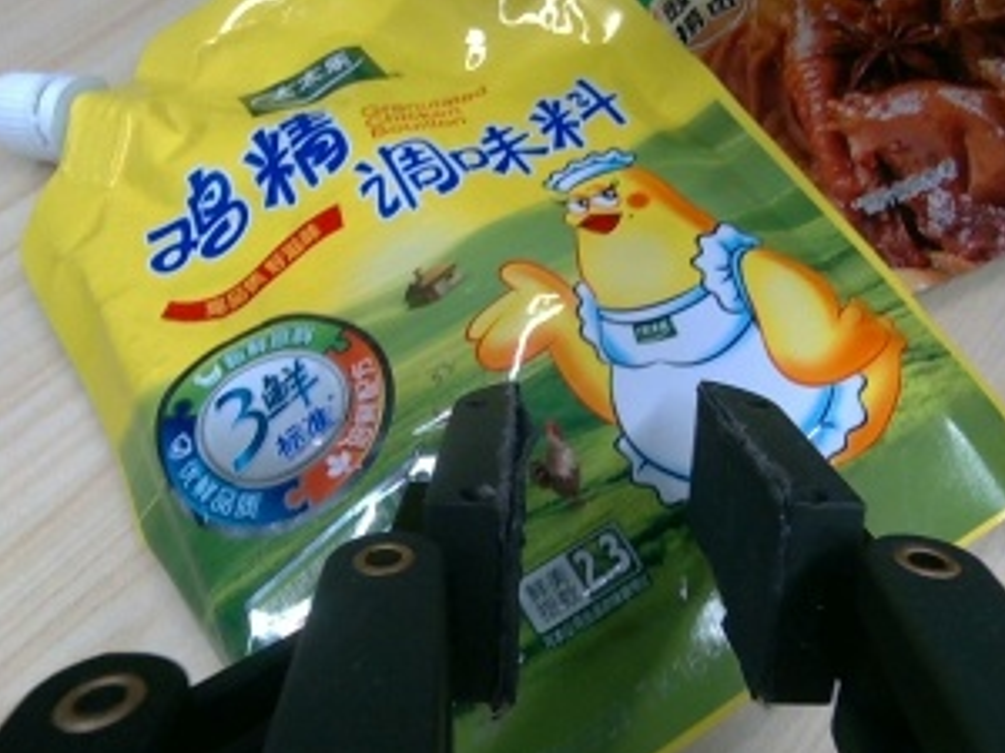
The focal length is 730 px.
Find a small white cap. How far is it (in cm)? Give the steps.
Location: (25, 108)
Endpoints: (7, 148), (53, 70)
Size in the image = √((53 - 7)² + (148 - 70)²) = 91 px
Physical size ≈ 2.1 cm
Depth = focal length · physical size / size in the image = 730 · 2.1 / 91 = 16.8 cm
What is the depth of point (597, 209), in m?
0.140
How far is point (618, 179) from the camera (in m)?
0.144
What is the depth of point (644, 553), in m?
0.110
